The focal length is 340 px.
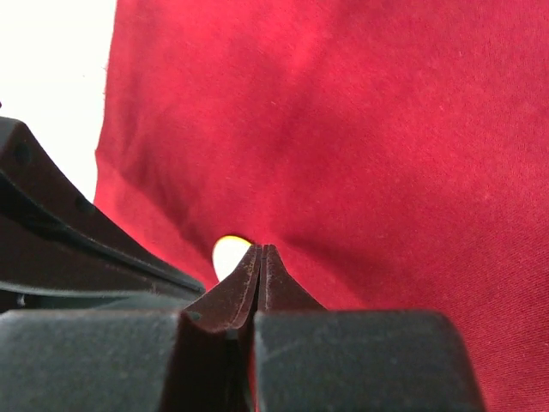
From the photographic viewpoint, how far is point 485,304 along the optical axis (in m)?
0.118

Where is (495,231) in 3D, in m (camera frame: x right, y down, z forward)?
(0.071, 0.008, 0.108)

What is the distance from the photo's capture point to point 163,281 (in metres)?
0.164

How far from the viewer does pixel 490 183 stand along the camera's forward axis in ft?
0.343

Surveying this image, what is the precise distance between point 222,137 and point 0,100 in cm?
29.0

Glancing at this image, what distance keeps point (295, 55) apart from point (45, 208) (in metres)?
0.108

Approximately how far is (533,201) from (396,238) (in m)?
0.045

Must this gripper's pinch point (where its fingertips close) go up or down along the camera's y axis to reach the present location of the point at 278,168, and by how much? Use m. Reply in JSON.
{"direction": "up", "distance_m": 0.037}

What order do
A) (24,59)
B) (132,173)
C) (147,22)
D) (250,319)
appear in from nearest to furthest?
(250,319) → (147,22) → (132,173) → (24,59)

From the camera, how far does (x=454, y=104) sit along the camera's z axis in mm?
103

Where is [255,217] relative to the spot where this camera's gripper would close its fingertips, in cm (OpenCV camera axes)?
(-0.5, -1.5, 2.0)

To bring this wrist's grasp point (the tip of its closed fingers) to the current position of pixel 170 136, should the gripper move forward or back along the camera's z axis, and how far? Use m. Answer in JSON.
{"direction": "forward", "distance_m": 0.037}

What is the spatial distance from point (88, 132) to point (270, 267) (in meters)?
0.199

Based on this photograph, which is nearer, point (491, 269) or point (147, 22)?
point (491, 269)

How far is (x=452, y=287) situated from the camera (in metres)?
0.123

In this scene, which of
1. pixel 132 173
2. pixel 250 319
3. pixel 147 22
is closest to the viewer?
pixel 250 319

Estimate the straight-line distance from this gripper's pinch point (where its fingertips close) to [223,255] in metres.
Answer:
0.051

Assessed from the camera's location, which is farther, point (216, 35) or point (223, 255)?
point (223, 255)

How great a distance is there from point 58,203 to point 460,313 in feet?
0.515

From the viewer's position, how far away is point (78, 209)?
0.447ft

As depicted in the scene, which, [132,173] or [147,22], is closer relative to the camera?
[147,22]

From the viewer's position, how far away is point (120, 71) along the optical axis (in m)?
0.193

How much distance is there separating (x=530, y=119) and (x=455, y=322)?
0.249 ft

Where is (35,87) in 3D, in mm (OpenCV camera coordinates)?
(-193, -96, 266)

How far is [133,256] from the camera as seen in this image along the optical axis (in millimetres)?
154

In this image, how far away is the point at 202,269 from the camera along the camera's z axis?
0.693 ft

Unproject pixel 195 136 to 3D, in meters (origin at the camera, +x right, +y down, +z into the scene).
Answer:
(-0.042, -0.037, 0.175)
